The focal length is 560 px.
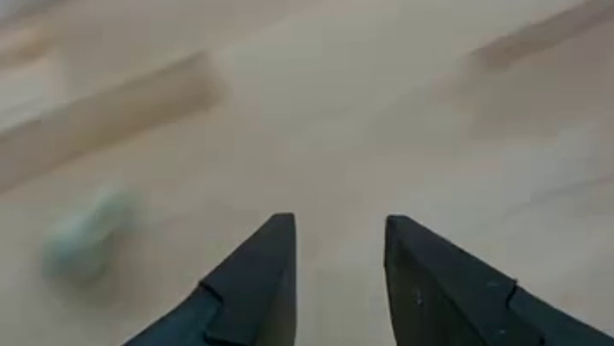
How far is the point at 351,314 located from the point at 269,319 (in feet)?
0.417

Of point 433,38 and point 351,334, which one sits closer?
point 351,334

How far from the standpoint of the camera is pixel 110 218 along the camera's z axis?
0.633 ft

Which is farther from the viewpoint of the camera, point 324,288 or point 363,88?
point 363,88

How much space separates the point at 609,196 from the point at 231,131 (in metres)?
0.142

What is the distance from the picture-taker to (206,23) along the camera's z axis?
21.7cm

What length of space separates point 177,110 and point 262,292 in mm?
144

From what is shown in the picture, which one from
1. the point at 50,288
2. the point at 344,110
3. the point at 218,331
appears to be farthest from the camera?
the point at 344,110

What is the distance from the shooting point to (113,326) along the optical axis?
7.22 inches

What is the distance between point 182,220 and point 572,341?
151 mm

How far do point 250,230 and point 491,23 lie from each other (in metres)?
0.129

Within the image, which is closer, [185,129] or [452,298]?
[452,298]

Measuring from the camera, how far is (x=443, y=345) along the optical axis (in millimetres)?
78

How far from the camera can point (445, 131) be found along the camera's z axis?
0.210 metres

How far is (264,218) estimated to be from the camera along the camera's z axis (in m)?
0.196

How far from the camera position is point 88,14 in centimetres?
21.4

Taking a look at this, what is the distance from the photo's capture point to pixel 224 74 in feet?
0.692

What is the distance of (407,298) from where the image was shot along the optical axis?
0.092 metres

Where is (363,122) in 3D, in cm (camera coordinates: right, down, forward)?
(2.1, -1.9, 20.9)

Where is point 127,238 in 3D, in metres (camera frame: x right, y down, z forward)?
(-0.062, 0.023, 0.191)

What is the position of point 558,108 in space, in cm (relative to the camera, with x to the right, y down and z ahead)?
(9.7, -2.5, 21.6)

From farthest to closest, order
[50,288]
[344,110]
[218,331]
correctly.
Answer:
[344,110] → [50,288] → [218,331]

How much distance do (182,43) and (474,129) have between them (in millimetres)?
117
